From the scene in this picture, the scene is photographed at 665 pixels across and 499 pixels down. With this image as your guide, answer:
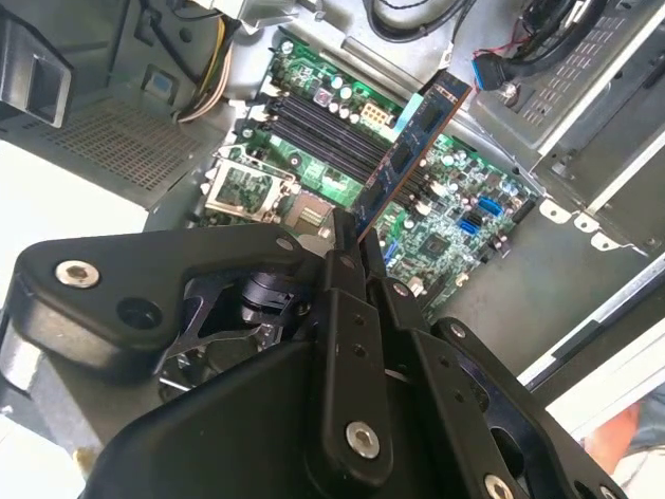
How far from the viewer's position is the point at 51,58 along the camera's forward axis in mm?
184

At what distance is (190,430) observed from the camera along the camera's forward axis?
0.06 metres

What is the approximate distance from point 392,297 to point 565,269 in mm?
231

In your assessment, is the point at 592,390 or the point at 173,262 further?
the point at 592,390

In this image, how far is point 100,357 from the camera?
65 millimetres

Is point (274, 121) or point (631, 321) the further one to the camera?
point (274, 121)

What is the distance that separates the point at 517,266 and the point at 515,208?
5.1 centimetres

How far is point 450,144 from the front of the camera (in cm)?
33.2

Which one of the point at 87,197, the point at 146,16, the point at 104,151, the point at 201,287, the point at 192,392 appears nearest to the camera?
the point at 192,392

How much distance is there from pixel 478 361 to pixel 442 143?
0.26 m

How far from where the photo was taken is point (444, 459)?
0.07m

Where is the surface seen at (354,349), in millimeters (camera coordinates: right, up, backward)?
(4, -20, -83)

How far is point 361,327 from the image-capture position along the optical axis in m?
0.09

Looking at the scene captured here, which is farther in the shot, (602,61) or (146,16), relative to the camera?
(146,16)

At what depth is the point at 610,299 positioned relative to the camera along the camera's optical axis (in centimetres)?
22.5

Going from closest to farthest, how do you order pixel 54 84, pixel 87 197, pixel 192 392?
pixel 192 392 < pixel 54 84 < pixel 87 197

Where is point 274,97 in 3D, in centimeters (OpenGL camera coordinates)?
(-4.3, 11.1, -30.6)

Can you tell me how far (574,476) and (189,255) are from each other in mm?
88

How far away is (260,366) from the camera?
76 millimetres

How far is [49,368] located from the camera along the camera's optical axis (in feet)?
0.21

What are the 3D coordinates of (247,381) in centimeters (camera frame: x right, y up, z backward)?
(-1.5, -2.3, -7.2)

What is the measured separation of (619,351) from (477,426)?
18.8cm

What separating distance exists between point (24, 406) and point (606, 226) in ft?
0.83
